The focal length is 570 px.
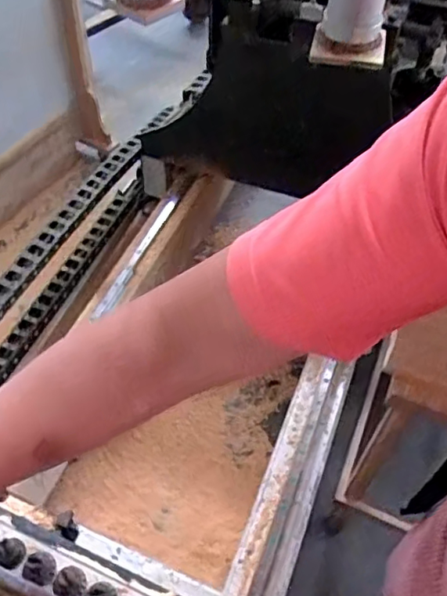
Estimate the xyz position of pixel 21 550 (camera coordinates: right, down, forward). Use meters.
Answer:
(-0.188, 0.235, 0.528)

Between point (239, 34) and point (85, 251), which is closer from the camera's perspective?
point (239, 34)

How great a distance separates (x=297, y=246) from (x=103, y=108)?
2232mm

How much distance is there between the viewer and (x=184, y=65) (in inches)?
102.46

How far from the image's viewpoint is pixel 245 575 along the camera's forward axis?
103.2cm

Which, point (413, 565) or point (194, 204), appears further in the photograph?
point (194, 204)

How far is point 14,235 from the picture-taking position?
73.50 inches

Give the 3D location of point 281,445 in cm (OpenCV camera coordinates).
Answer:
(12.0, 30.7, 120.6)

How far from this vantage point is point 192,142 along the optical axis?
1634 mm

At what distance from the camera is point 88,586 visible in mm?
516

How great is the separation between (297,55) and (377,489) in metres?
1.017

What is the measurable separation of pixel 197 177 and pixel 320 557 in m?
1.074

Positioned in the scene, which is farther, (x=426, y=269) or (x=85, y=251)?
(x=85, y=251)

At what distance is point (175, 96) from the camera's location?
259.8 centimetres

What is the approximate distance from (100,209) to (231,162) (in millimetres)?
417

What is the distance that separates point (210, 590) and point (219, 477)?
282mm

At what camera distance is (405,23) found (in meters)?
1.300

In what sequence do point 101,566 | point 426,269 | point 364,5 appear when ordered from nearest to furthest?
1. point 426,269
2. point 101,566
3. point 364,5

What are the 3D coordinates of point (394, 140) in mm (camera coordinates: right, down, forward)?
(85, -78, 284)

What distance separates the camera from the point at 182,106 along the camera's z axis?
189.6 centimetres

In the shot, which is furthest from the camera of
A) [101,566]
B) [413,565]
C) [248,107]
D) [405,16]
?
[248,107]

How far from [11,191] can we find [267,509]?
4.230 feet

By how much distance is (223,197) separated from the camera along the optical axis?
1.832m
